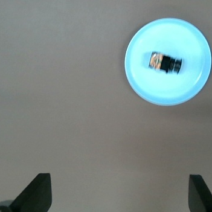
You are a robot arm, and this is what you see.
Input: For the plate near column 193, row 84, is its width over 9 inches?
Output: No.
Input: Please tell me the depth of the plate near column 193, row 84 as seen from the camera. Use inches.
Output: About 20.6 inches.
